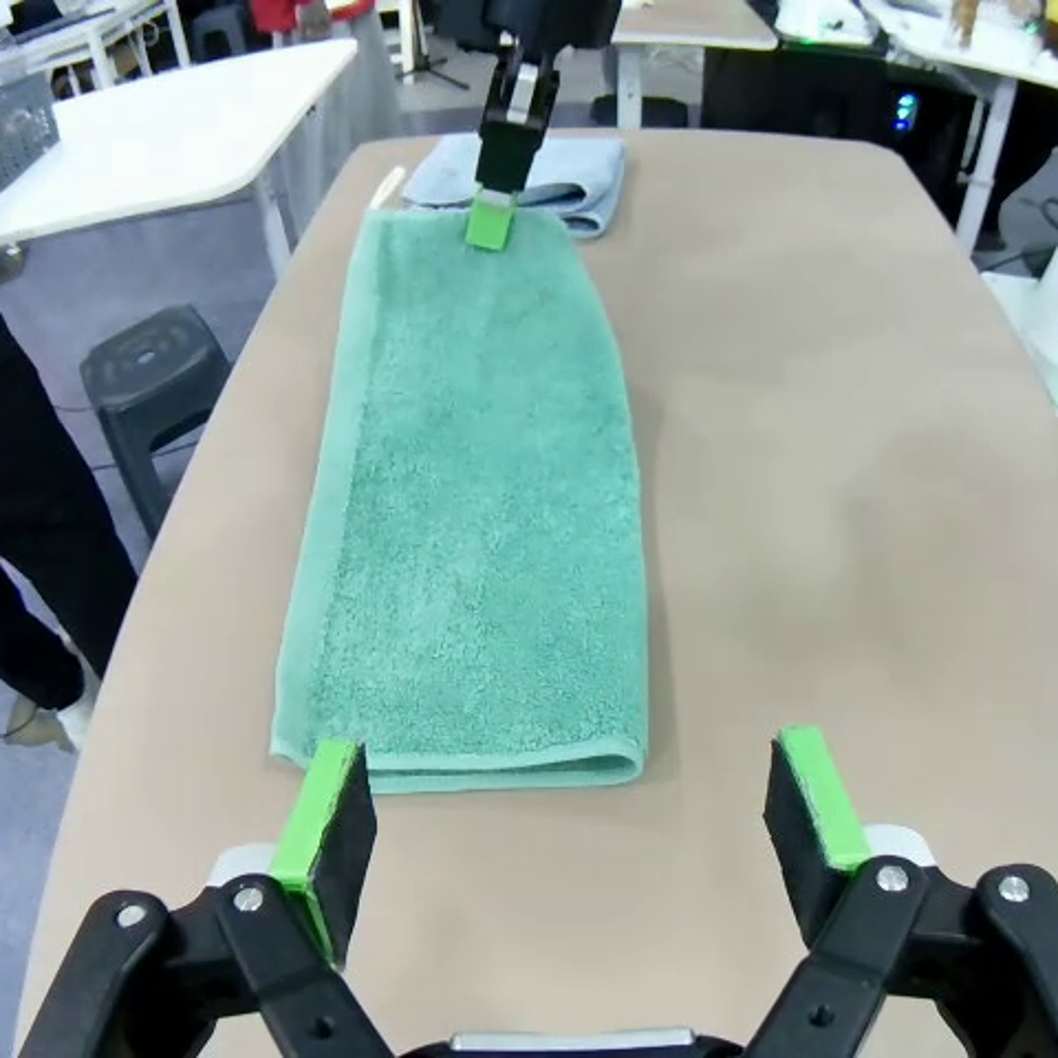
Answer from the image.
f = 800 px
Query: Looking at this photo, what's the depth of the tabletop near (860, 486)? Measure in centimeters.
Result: 45.4 cm.
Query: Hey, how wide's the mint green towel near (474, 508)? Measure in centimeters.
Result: 18.6 cm.
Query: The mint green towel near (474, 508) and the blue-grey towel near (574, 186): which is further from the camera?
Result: The blue-grey towel.
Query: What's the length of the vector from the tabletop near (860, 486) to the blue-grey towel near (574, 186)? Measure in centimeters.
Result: 37.1 cm.
